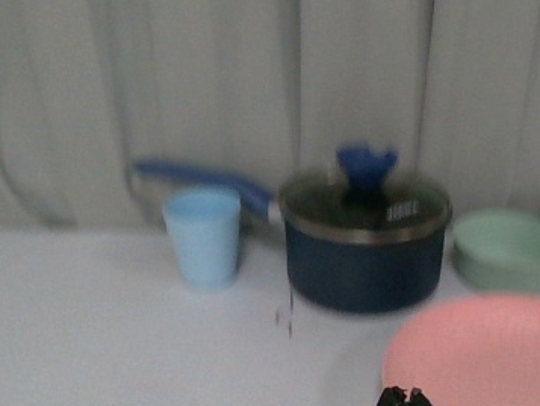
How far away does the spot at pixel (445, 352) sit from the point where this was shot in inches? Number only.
19.2
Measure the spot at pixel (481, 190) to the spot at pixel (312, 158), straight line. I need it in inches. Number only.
7.7
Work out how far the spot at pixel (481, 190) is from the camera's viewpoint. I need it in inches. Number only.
26.2
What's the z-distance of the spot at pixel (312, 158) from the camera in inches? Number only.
25.7
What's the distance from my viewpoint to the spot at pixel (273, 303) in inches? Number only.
23.2
